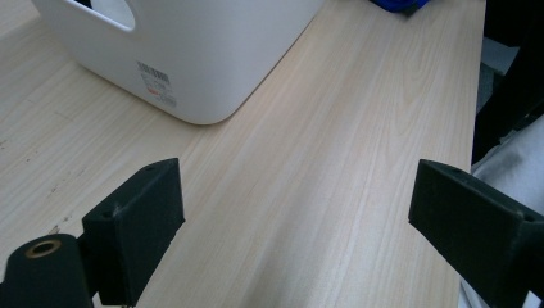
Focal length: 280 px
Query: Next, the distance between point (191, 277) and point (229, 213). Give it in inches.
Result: About 1.9 in apart.
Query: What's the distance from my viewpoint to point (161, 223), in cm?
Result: Depth: 8.2 cm.
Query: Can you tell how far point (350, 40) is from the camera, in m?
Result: It's 0.317 m away.
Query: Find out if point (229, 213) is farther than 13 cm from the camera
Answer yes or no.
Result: yes
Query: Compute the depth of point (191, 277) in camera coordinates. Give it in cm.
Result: Roughly 17.9 cm.
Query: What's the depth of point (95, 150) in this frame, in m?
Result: The camera is 0.214 m from point (95, 150).
